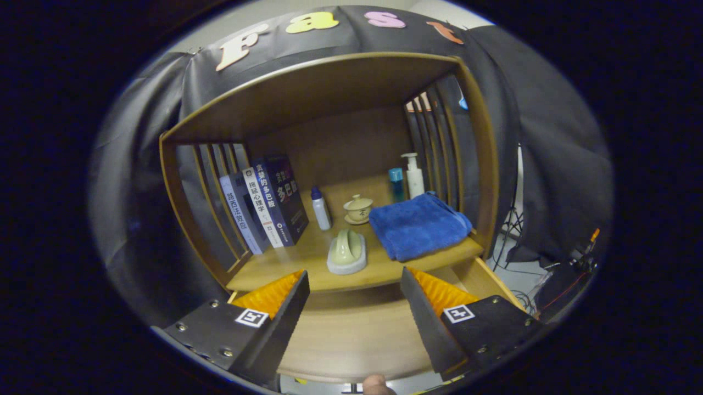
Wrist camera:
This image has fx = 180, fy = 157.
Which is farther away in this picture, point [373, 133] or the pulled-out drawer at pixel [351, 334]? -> point [373, 133]
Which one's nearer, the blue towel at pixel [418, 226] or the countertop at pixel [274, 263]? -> blue towel
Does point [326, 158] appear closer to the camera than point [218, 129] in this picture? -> No.
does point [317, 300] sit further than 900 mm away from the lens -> No.
